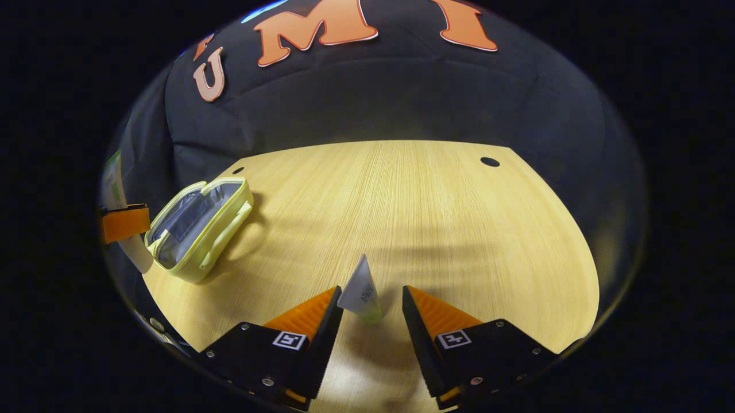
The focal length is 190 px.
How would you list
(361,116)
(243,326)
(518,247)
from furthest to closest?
(361,116)
(518,247)
(243,326)

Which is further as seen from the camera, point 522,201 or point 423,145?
point 423,145

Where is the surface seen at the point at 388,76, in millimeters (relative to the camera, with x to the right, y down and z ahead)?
(52, -403, 355)

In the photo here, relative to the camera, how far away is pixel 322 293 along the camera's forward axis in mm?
137

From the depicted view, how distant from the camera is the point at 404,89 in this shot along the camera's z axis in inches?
15.16

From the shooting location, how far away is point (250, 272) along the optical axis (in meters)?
0.245

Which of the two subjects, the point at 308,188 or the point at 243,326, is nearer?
the point at 243,326

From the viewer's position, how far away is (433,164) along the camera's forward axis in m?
0.405

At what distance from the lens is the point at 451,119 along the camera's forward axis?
17.24 inches

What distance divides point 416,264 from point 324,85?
0.545 m

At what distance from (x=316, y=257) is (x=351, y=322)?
0.121 meters

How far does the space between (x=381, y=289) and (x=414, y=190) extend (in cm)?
21.6

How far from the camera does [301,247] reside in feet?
0.910

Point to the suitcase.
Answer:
(197, 226)

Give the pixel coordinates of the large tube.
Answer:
(118, 195)

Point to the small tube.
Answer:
(360, 288)

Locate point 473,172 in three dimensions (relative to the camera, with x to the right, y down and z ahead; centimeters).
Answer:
(24.1, -10.3, 36.5)

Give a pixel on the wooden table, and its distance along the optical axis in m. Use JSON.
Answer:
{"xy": [436, 212], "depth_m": 0.292}

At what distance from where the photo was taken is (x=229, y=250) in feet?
0.932

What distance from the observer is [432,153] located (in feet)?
1.473

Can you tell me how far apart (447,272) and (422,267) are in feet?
0.116
